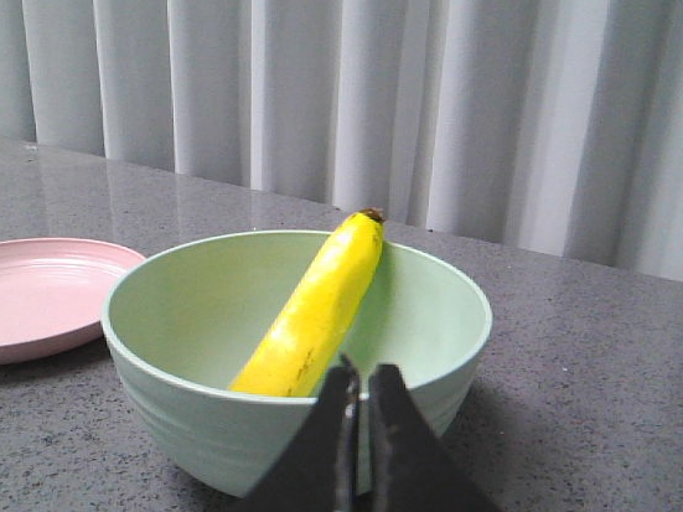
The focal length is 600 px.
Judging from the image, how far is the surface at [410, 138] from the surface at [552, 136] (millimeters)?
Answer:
173
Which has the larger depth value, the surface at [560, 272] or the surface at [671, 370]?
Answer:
surface at [560, 272]
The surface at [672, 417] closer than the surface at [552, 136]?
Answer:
yep
